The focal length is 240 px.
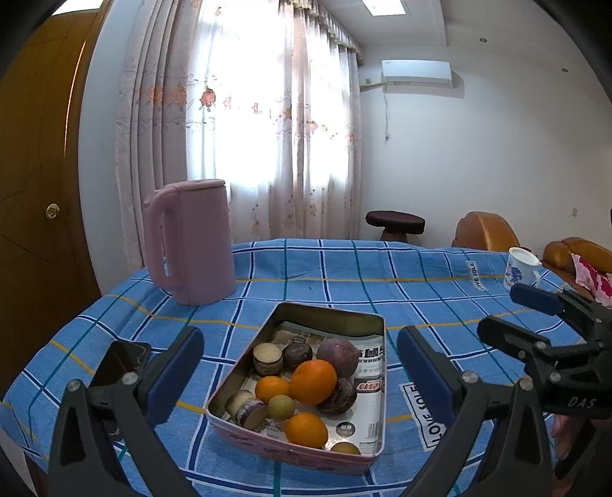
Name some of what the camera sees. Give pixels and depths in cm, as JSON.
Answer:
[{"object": "pink rectangular tin", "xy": [275, 449], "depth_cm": 14.0}, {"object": "dull purple round fruit", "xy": [338, 353], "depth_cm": 23.0}, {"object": "small yellow-green fruit", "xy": [281, 406], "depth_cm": 17.7}, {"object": "smaller orange", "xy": [272, 389], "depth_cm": 20.0}, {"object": "large orange", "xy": [313, 382], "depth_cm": 19.1}]

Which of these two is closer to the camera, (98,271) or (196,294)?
(196,294)

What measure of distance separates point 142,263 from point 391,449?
994 millimetres

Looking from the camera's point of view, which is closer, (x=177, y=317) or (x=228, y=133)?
(x=177, y=317)

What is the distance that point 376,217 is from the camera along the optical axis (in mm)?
2095

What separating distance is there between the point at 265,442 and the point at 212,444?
6.5 cm

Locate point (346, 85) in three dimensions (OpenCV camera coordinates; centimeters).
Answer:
(48.4, -180.6, 186.3)

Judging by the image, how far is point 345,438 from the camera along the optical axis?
0.173m

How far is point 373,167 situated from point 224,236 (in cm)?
251.3

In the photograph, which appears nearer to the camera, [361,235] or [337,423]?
[337,423]

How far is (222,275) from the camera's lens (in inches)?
16.28

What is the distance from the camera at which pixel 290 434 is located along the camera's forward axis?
159mm

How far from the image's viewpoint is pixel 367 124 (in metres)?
2.313

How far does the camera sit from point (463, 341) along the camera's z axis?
0.930 ft

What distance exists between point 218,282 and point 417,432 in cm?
38.5

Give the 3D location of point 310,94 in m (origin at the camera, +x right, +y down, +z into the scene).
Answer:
(0.085, -1.256, 1.433)

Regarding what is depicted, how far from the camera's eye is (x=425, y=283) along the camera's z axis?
460mm

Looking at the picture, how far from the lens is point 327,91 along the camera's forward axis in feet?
5.554
